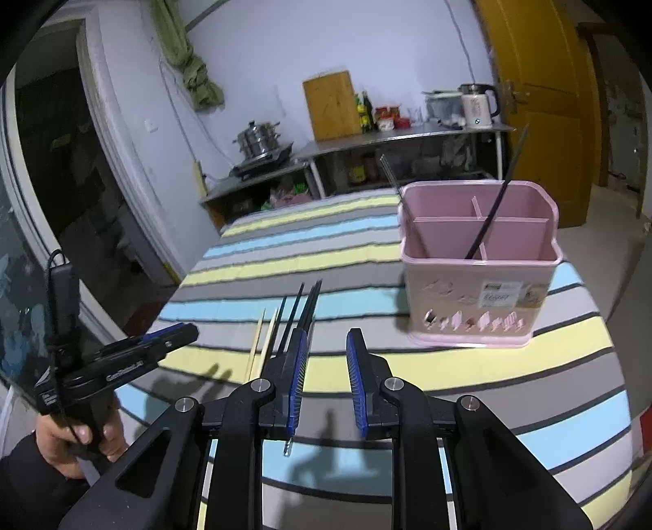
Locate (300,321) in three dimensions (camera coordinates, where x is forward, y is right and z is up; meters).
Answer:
(0.330, -0.031, -0.065)

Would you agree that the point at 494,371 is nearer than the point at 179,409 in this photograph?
No

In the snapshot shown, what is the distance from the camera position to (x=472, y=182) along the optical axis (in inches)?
8.43

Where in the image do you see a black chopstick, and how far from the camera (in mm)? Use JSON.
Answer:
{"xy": [495, 207], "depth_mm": 174}

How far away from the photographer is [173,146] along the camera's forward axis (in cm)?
115.1

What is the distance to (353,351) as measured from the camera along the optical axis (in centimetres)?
9.9

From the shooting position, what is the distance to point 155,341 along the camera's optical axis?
0.582 ft

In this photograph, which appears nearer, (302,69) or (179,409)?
(179,409)

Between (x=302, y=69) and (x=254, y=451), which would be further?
(x=302, y=69)

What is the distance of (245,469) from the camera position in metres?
0.04

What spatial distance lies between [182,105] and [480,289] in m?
1.83

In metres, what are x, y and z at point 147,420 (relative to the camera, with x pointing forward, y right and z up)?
(0.249, -0.257, -0.215)

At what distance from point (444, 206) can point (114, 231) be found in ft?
11.37

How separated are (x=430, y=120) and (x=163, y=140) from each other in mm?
1631

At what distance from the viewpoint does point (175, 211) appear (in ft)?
4.00

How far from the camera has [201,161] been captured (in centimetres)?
138.1

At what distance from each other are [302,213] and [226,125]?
1447mm

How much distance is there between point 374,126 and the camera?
134.9 cm
